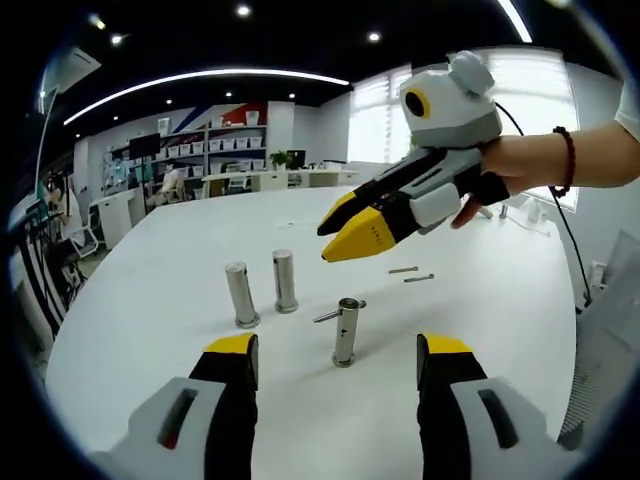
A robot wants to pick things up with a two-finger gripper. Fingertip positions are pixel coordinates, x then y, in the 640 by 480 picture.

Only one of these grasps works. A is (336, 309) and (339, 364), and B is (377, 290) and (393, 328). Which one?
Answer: A

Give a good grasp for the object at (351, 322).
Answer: [[299, 357], [372, 322]]

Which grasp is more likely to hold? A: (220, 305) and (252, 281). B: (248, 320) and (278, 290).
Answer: A

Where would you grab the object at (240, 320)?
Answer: [[218, 288], [267, 299]]

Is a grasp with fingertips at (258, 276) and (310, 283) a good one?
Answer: Yes

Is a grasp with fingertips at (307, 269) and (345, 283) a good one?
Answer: No

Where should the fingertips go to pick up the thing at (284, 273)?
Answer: [[264, 282], [304, 279]]

